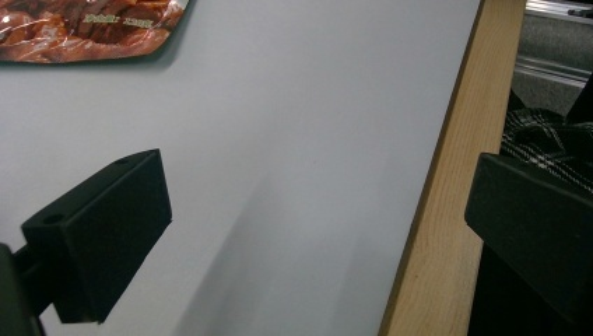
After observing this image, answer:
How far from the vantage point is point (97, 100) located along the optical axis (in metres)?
0.173

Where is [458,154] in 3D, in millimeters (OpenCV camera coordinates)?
(85, -7, 160)

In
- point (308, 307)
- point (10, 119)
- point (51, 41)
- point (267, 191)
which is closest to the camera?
point (308, 307)

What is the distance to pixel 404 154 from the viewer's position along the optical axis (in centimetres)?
14.5

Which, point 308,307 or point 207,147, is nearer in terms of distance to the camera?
point 308,307

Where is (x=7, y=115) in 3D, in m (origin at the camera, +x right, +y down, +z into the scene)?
(-0.162, -0.030, 0.169)

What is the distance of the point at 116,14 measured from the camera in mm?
199

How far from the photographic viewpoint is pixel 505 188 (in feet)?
0.256

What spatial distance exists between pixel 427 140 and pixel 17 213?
0.194 metres

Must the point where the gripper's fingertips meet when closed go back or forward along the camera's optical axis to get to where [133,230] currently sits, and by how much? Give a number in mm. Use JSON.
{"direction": "back", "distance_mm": 38}

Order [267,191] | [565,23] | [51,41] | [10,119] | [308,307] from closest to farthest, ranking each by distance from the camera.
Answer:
[308,307] → [267,191] → [10,119] → [51,41] → [565,23]

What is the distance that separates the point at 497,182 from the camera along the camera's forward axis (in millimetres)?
80

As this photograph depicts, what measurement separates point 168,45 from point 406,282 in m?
0.194

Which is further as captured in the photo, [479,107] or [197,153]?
[479,107]

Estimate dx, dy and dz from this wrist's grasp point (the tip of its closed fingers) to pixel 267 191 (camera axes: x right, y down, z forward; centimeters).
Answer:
(-2.3, 0.8, 2.6)

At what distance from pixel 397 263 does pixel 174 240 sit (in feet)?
0.301

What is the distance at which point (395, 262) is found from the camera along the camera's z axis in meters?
0.119

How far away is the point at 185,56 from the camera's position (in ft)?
0.624

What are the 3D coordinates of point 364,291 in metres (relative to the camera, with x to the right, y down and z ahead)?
(0.025, 0.046, 0.113)

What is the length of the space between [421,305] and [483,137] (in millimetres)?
99

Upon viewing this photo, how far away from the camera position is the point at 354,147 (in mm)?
149

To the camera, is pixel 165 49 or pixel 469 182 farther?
pixel 165 49

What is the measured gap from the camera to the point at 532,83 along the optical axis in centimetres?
98.0

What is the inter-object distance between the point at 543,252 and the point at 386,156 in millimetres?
81

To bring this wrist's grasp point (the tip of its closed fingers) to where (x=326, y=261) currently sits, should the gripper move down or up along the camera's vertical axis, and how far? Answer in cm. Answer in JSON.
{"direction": "down", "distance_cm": 3.5}

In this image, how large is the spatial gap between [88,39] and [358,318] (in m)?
0.220

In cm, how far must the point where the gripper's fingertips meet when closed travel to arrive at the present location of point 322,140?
4.3
